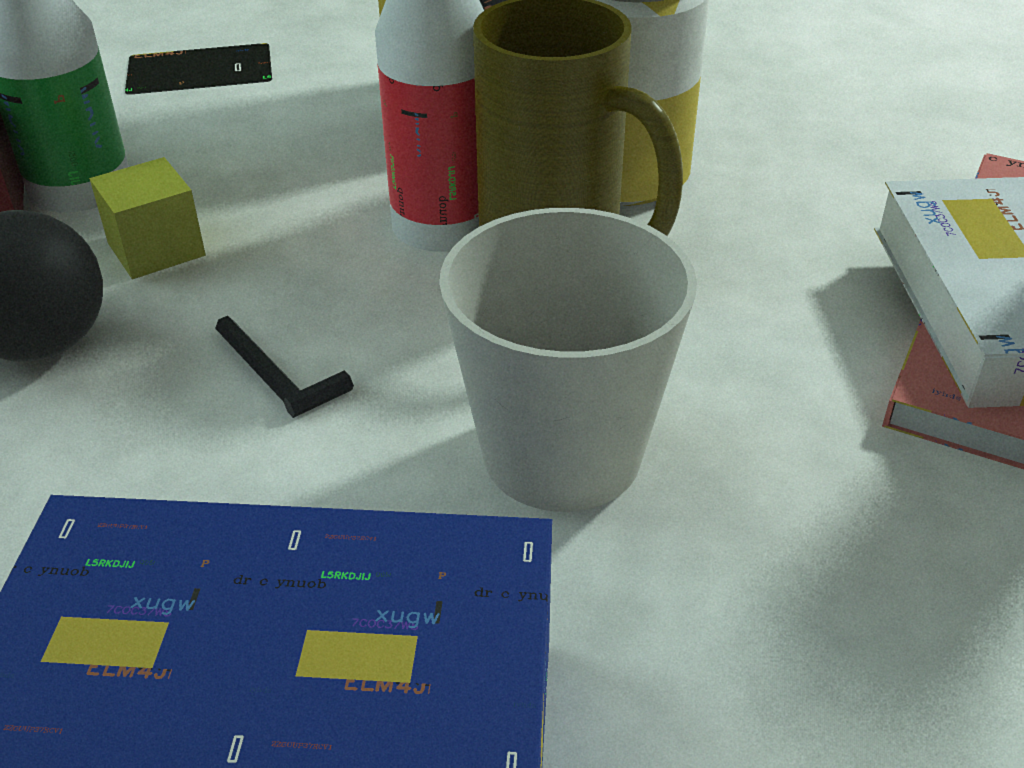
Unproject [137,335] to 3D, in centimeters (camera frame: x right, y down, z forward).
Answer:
(-16.4, -2.1, 49.7)

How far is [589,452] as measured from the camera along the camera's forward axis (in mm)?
391

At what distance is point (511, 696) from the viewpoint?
285 millimetres

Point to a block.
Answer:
(148, 217)

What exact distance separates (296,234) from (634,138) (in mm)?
170

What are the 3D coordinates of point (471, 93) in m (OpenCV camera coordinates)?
(-0.018, -0.127, 0.498)

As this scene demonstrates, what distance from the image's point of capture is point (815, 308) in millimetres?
509

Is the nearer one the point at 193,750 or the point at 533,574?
the point at 193,750

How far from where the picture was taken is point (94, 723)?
0.280m

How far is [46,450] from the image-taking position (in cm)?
44.3

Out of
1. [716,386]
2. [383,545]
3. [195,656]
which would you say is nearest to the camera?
[195,656]

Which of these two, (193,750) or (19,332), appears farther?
(19,332)

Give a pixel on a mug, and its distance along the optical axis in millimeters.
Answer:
(562, 111), 457 millimeters

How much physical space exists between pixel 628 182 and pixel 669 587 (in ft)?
0.784

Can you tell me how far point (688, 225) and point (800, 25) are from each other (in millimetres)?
257

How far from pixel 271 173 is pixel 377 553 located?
33.4 cm

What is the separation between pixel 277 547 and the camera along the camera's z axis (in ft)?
1.060

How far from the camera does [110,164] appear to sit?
0.572 metres

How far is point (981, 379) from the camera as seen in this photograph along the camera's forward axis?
1.401 feet
